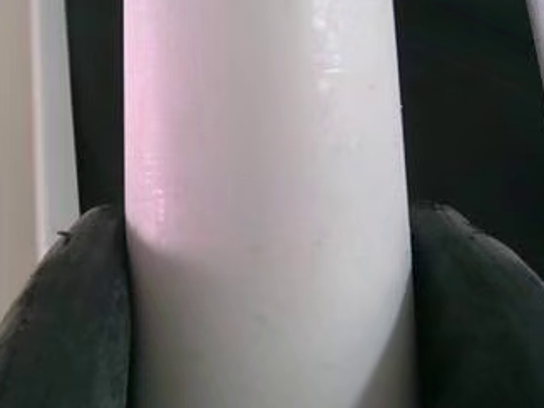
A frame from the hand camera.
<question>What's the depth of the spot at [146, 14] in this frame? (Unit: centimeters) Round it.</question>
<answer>I'd estimate 8 centimeters.</answer>
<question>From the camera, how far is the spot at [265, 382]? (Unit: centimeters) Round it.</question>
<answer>Depth: 7 centimeters.</answer>
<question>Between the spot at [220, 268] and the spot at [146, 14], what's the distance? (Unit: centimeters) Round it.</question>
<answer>About 3 centimeters, straight-line.</answer>
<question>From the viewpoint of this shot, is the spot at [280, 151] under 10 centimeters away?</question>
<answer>yes</answer>
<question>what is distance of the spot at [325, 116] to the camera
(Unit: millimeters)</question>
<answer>About 74 millimeters.</answer>
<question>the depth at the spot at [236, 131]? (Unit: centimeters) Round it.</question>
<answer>Around 7 centimeters.</answer>
